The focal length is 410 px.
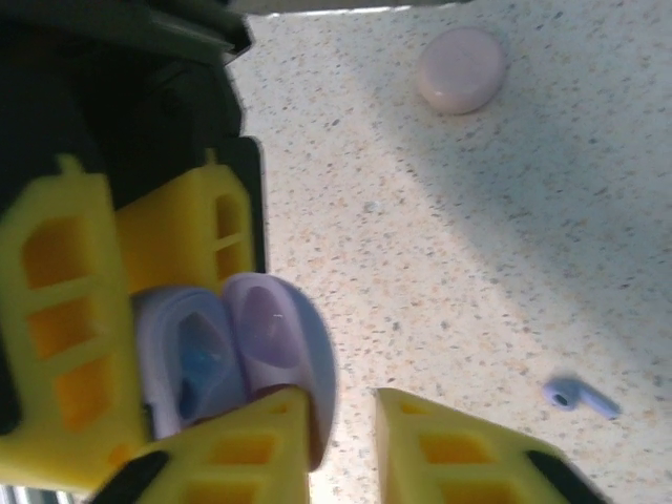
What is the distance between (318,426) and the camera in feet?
0.281

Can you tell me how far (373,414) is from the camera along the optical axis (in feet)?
0.743

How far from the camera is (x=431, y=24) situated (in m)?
0.259

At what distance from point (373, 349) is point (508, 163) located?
129 mm

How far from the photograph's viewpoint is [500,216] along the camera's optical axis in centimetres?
22.4

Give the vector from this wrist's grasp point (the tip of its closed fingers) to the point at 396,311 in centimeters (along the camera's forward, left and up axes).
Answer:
(14.0, -3.2, 0.3)

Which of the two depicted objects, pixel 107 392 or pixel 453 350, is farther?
pixel 453 350

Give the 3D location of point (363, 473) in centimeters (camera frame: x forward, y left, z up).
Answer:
(22.2, -1.4, -11.8)

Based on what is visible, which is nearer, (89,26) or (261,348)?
(89,26)

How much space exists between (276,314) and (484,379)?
0.528ft

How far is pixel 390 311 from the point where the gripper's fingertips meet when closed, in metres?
0.144

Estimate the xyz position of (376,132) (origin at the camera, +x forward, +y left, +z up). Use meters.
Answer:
(0.258, -0.024, 0.077)

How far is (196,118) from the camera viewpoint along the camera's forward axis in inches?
3.31

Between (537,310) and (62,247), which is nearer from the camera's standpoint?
(62,247)

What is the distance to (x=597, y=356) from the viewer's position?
197 mm

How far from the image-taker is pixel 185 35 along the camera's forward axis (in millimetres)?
84

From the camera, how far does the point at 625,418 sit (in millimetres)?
189

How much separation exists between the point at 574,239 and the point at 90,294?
217 mm

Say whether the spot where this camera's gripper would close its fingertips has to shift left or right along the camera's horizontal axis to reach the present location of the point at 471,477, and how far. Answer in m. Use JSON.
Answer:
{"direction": "right", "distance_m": 0.017}

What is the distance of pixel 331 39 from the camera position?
0.927ft

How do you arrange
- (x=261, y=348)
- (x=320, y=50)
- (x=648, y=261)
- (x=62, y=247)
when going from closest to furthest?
(x=62, y=247)
(x=261, y=348)
(x=648, y=261)
(x=320, y=50)

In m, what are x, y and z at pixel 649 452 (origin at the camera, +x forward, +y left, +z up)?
(0.183, -0.141, -0.088)

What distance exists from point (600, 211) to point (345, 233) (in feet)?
0.448

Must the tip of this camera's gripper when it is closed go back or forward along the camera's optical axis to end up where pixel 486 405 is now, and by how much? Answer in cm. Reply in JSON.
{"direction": "forward", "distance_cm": 11.6}

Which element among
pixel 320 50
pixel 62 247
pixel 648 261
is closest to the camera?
pixel 62 247

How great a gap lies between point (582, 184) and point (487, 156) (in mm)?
50

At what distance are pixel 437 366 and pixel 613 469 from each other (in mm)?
89
